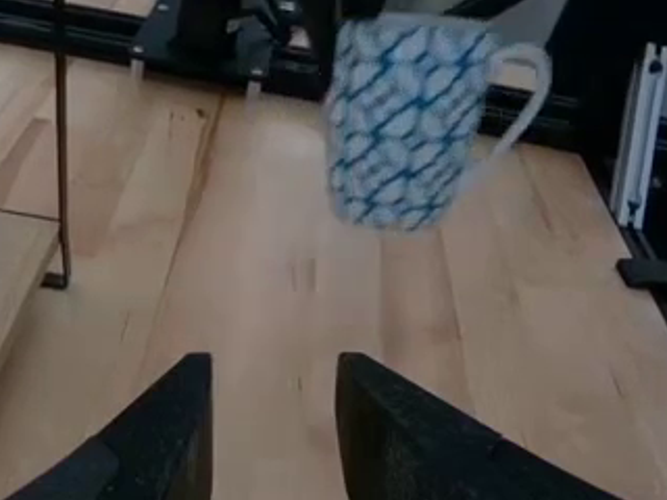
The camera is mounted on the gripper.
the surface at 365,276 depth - 46 cm
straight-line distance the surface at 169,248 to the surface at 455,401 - 20 cm
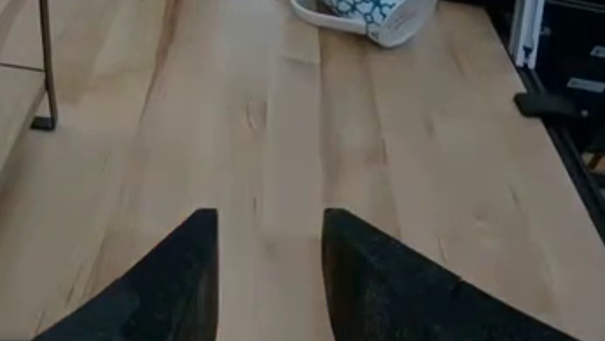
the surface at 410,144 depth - 45 cm
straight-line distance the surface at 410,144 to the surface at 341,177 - 8 cm
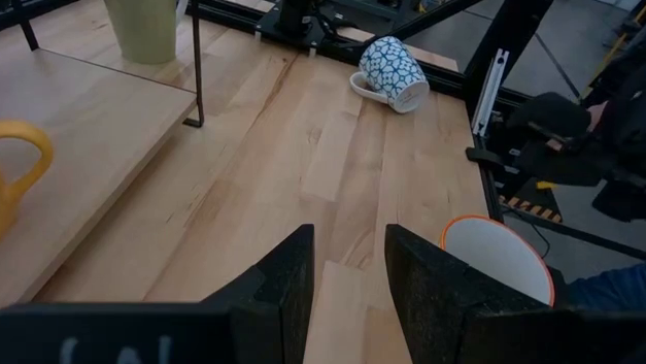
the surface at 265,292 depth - 6 cm
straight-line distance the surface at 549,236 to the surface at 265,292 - 216 cm
